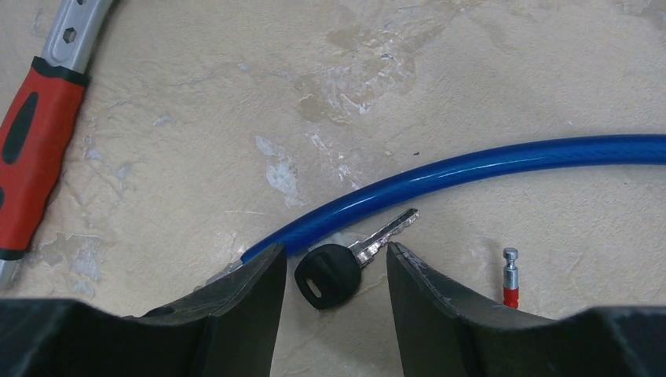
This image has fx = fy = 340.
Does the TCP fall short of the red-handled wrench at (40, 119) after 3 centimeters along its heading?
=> yes
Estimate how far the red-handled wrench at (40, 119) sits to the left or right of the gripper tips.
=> 15.6 centimeters left, more or less.
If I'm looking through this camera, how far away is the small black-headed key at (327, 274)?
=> About 15.2 centimeters from the camera.
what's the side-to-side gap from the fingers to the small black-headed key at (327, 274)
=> Roughly 0.4 centimeters left for the small black-headed key at (327, 274).
